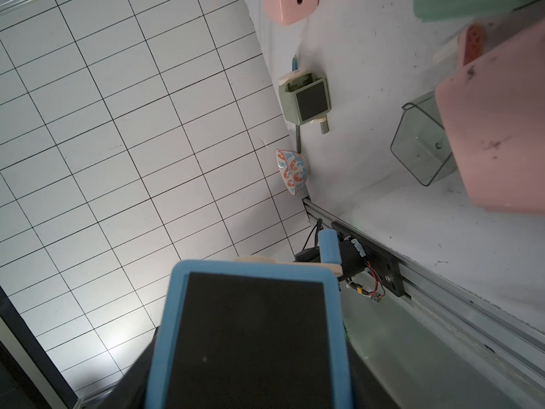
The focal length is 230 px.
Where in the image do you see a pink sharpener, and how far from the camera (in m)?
[516,123], 0.112 m

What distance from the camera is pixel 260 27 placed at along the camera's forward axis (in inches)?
20.30

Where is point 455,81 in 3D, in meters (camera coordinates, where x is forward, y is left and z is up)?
(0.128, -0.094, 0.059)

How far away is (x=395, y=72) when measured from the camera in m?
0.229

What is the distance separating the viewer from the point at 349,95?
1.016ft

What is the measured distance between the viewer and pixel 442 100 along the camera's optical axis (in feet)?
0.457

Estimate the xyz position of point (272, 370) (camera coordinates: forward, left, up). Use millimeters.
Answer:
(64, 0, -43)

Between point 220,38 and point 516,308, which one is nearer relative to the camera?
point 516,308

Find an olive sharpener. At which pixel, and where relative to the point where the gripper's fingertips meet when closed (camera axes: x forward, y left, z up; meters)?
[307, 101], offset (0.251, -0.059, 0.194)

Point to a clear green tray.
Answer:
[420,145]

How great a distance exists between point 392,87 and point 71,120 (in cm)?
73.9

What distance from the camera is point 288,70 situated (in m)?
0.462

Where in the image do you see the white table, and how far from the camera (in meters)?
(463, 255), 0.244 meters

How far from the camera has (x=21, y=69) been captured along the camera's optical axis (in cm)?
51.8

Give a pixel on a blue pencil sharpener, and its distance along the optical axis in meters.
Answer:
(251, 336), 0.066 meters

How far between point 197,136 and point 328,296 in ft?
2.101

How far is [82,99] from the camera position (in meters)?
0.558

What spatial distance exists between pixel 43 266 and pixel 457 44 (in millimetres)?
948

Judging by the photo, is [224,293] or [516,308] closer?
[224,293]

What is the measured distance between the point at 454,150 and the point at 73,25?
81.8 centimetres

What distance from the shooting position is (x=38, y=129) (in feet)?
1.793

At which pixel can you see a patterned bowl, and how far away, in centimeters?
(294, 169), 53.6 centimeters

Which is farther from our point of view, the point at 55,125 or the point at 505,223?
the point at 55,125
